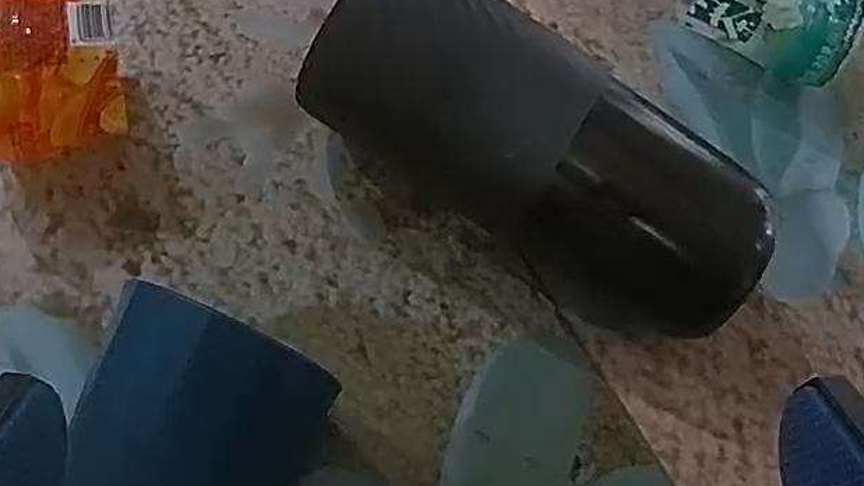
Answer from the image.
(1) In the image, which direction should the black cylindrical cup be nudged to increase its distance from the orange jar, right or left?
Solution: right
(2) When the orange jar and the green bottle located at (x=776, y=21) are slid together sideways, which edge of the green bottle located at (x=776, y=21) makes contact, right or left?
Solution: left
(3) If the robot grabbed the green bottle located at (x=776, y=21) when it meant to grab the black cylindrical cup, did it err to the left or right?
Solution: right
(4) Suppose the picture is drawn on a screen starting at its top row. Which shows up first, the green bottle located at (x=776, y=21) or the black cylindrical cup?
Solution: the green bottle
